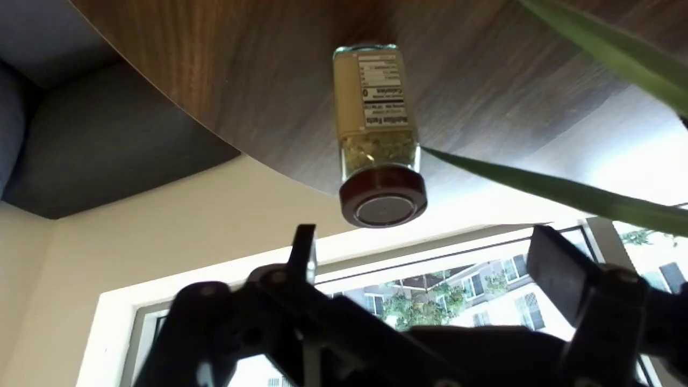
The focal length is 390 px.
**Question:** How wide should I open the fingers to get around the spice bottle? (in cm)
**Answer:** 4.1 centimeters

**Question:** Which is the closer of the two, the spice bottle or the leaf at <641, 63>?
**Answer:** the leaf

